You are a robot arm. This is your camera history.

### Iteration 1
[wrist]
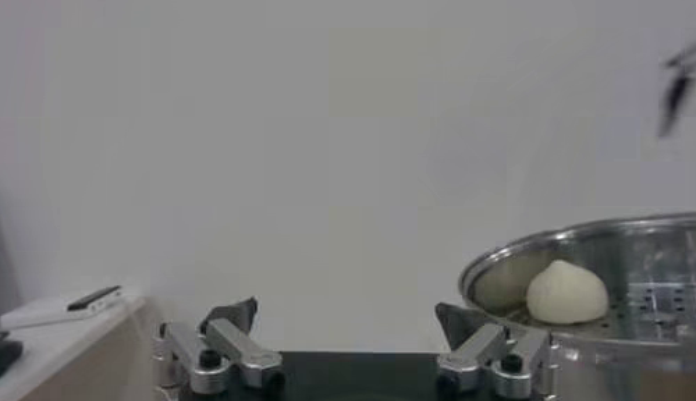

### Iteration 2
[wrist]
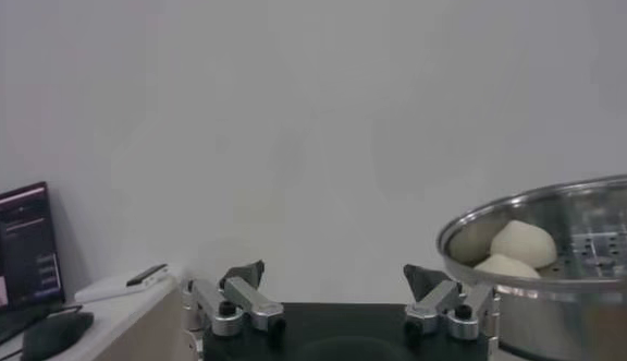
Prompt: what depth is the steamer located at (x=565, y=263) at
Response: 420 millimeters

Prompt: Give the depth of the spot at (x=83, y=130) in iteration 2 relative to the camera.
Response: 745 millimeters

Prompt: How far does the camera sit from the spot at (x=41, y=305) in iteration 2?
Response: 737 millimeters

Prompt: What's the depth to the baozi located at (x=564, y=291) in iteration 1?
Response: 458 millimeters

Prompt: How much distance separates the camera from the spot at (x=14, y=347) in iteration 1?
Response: 523 millimeters

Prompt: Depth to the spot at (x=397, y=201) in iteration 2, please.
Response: 687 millimeters

